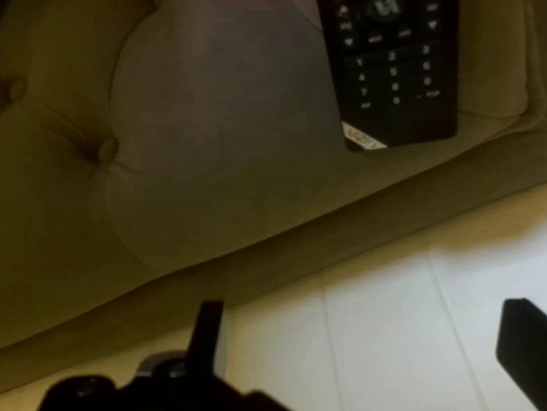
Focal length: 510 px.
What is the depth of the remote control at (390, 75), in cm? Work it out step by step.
Real size ≈ 5.5 cm
Opposite edges: (332, 75), (457, 75)
Size in the image = 457 − 332 = 125 px
Distance from the camera = focal length × real size / size in the image = 510 × 5.5 / 125 = 22.4 cm
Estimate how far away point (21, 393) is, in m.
0.495
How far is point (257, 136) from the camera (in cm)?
28.2
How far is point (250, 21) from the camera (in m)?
0.275
